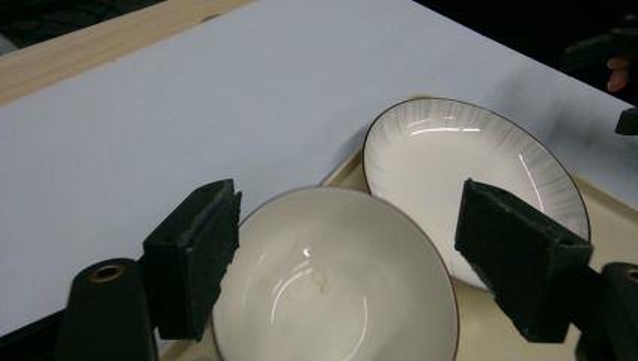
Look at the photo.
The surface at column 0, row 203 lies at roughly 211 mm from the camera.
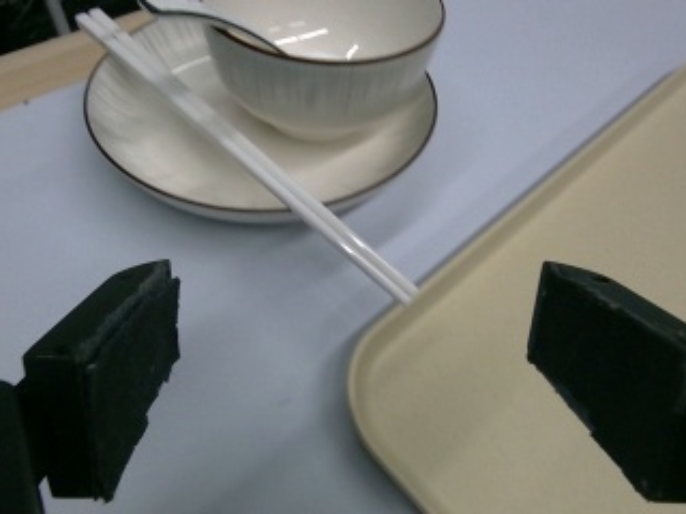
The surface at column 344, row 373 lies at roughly 189 mm from the camera.
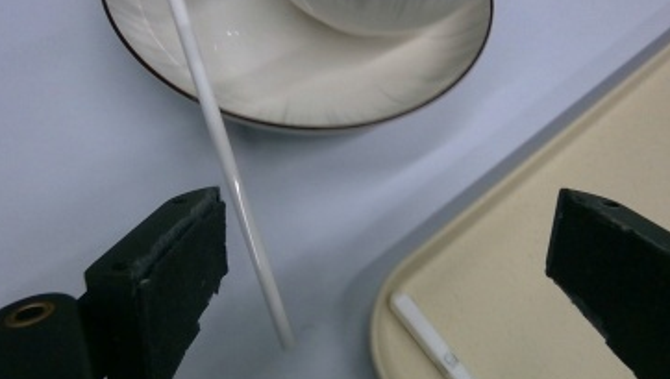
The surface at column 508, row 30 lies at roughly 234 mm from the camera.
